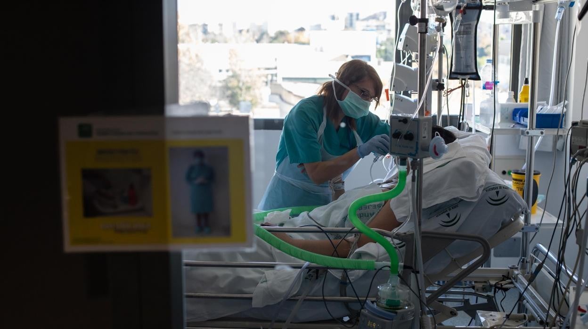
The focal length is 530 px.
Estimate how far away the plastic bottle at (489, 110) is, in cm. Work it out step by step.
Edges: (490, 97), (490, 127)
Physical size ~ 16.9 cm
Size in pixels = 127 - 97 = 30 px
Depth = focal length * physical size / size in pixels = 530 * 16.9 / 30 = 298.6 cm
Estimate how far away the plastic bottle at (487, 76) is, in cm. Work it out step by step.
Edges: (486, 59), (488, 90)
Physical size ~ 18.7 cm
Size in pixels = sqrt((488 - 486)**2 + (90 - 59)**2) = 31 px
Depth = focal length * physical size / size in pixels = 530 * 18.7 / 31 = 319.7 cm
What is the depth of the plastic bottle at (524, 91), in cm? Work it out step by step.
Edges: (525, 77), (523, 102)
Physical size ~ 14.1 cm
Size in pixels = sqrt((525 - 523)**2 + (102 - 77)**2) = 25 px
Depth = focal length * physical size / size in pixels = 530 * 14.1 / 25 = 298.9 cm
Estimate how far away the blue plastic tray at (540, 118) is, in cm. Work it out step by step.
Edges: (511, 115), (564, 122)
Physical size ~ 27.1 cm
Size in pixels = sqrt((564 - 511)**2 + (122 - 115)**2) = 53 px
Depth = focal length * physical size / size in pixels = 530 * 27.1 / 53 = 271.0 cm
